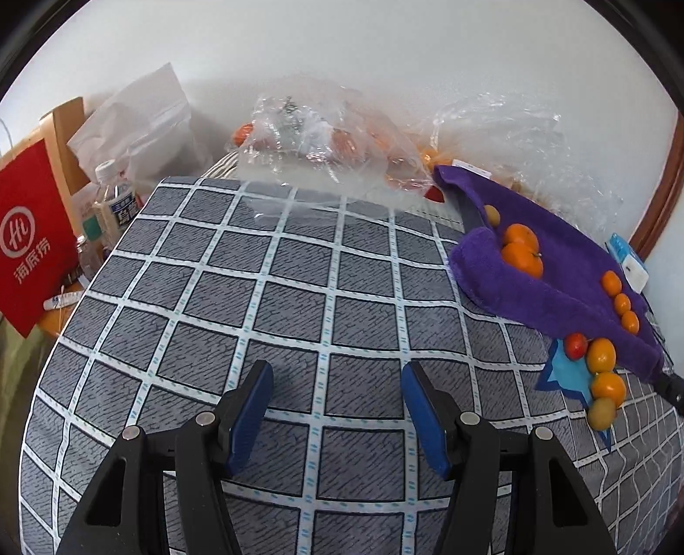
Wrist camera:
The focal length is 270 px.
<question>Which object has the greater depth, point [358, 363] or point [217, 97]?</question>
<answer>point [217, 97]</answer>
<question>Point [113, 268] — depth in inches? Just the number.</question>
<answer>5</answer>
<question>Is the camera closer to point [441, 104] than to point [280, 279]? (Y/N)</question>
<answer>N</answer>
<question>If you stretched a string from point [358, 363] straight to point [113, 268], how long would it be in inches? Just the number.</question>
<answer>7</answer>
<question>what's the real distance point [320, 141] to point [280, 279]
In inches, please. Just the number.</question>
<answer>6</answer>
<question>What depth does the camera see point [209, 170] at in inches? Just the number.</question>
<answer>11</answer>
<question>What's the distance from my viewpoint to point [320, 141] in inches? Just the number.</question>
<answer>10</answer>
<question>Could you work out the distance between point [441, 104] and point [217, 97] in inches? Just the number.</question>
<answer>15</answer>
